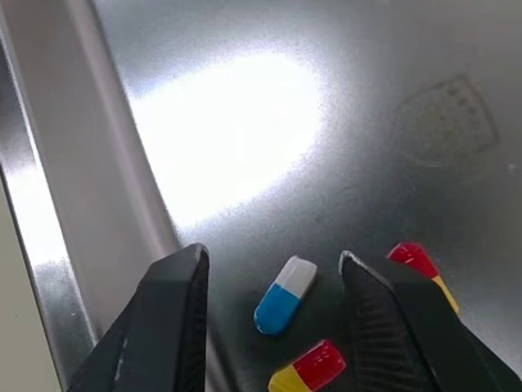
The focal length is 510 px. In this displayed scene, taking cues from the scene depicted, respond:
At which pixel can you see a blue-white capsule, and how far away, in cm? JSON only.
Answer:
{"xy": [284, 295], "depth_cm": 12.0}

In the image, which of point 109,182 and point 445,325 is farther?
point 109,182

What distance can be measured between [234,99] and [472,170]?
0.06 meters

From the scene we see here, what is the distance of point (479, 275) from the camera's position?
4.69 inches

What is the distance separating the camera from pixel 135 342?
0.06 meters

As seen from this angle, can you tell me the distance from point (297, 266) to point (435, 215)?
3.6 cm

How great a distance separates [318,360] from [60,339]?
5.7cm

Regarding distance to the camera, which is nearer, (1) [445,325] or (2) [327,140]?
(1) [445,325]

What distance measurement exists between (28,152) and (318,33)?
0.263 feet

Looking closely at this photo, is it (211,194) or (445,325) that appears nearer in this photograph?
(445,325)

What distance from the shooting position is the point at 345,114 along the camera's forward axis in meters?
0.13

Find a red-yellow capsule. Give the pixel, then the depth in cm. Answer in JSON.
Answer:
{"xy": [309, 373], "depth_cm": 11.3}

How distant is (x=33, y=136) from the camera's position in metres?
0.12

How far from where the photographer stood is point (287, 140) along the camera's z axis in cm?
13.1

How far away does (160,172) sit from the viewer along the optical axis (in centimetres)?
13.2

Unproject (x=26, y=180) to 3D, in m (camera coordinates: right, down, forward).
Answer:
(-0.054, -0.004, 0.113)

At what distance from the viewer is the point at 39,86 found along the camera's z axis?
0.13 metres

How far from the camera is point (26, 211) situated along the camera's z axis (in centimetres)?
11.0

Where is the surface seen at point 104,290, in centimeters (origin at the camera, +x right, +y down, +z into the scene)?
(-3.5, 2.1, 10.9)
